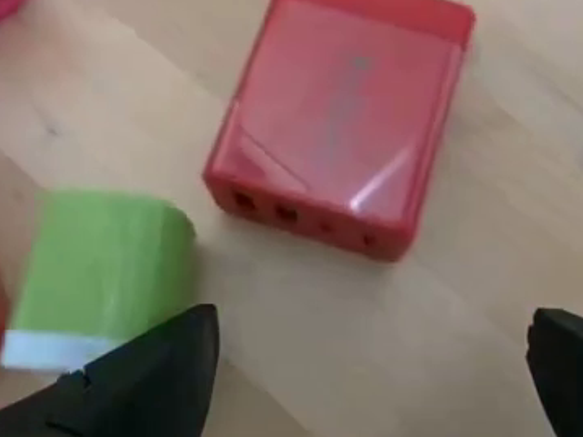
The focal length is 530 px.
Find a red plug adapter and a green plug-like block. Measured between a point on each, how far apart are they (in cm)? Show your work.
Red plug adapter: pixel (319, 168), depth ≈ 10.3 cm
Green plug-like block: pixel (109, 280), depth ≈ 9.5 cm
Gap in the image plane ≈ 4.4 cm
Depth gap = 10.3 - 9.5 = 0.8 cm
Total distance = √(gap in the image plane² + depth gap²) = √(4.4² + 0.8²) = 4.5 cm
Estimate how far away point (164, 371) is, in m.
0.078
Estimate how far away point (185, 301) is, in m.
0.114
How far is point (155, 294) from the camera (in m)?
0.099
